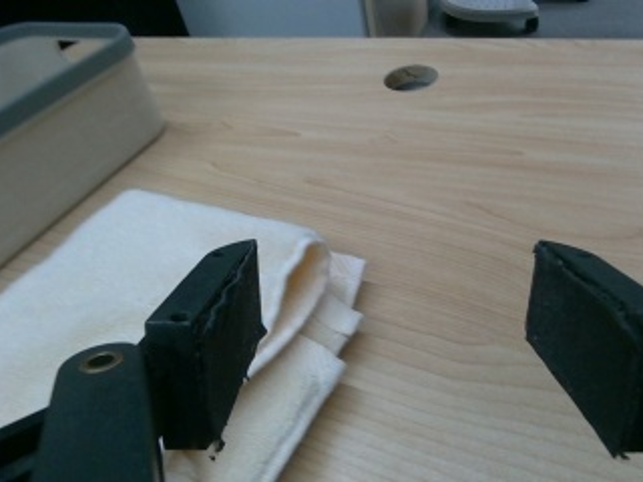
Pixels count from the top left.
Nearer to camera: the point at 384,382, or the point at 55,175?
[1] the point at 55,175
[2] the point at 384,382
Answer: [2]
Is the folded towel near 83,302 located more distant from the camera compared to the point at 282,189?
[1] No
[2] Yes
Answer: [1]
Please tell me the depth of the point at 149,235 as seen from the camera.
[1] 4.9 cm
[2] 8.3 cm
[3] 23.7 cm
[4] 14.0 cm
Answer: [3]
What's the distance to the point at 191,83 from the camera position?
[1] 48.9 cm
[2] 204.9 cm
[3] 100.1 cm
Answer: [1]
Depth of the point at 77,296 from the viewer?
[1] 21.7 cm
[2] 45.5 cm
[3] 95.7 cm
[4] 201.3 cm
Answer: [1]
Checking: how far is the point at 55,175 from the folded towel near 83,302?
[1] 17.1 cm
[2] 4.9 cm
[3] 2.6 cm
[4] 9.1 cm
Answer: [1]
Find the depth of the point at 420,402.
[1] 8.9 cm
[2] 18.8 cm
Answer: [2]
